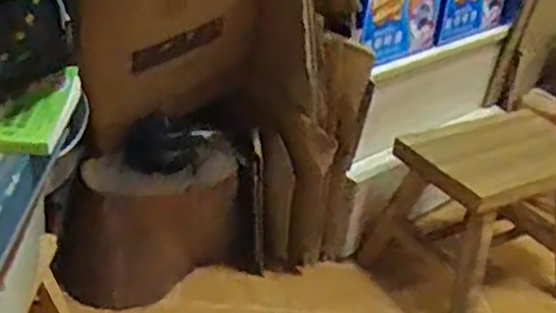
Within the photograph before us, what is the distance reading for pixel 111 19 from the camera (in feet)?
3.629

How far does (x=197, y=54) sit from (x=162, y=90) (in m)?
0.098

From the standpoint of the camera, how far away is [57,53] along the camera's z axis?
91.5 centimetres

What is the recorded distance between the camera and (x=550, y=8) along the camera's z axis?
168.2cm

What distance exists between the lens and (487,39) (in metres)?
1.617

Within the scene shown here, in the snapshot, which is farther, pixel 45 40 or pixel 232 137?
pixel 232 137

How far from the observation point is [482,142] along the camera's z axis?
1.439 metres

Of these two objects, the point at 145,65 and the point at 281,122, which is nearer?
the point at 145,65

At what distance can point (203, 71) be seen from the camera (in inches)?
51.96

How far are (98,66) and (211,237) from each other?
0.390 m

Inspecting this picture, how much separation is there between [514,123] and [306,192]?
43.7cm

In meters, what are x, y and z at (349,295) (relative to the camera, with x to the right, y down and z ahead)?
(0.135, 0.266, 1.452)

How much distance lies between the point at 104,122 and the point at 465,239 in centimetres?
67.4

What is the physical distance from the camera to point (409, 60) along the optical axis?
1.448 metres

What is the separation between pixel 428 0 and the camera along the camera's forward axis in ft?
4.630

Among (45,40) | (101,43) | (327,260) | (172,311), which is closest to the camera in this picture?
(45,40)

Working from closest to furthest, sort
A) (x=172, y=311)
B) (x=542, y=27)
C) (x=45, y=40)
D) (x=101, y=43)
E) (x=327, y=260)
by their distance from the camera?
(x=45, y=40)
(x=101, y=43)
(x=172, y=311)
(x=327, y=260)
(x=542, y=27)

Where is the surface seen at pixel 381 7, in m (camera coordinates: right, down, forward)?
(0.181, -0.265, 1.325)

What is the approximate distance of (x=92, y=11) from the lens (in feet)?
3.509

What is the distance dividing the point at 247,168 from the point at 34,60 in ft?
1.744

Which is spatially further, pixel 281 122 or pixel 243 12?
pixel 281 122

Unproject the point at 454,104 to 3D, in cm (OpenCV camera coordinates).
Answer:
(38.1, -11.4, 164.7)

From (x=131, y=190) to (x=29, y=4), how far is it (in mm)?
512
